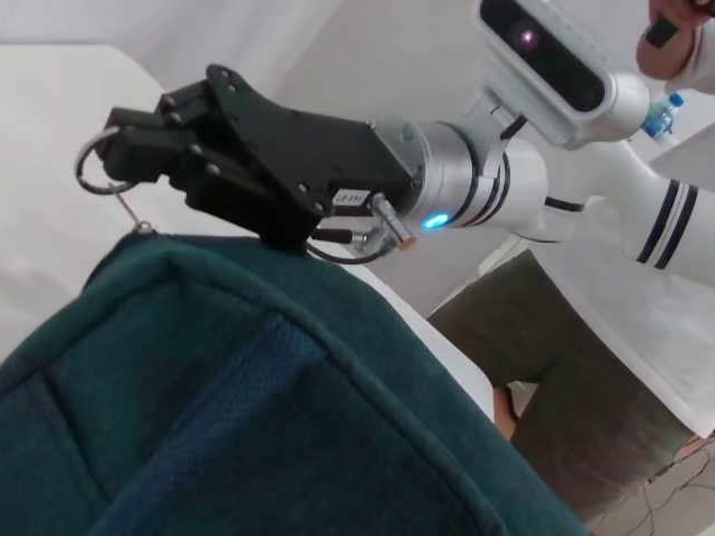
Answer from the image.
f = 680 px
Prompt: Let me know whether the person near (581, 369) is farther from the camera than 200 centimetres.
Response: no

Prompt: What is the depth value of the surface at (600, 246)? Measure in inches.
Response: The surface at (600, 246) sits about 36.4 inches away.

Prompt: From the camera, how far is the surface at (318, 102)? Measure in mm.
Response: Estimated at 1651 millimetres.

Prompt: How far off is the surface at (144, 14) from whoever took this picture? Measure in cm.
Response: Somewhere near 77.3 centimetres.

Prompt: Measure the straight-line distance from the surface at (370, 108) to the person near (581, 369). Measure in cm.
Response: Around 91.1 centimetres, point to point.

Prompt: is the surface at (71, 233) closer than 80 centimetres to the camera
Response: yes

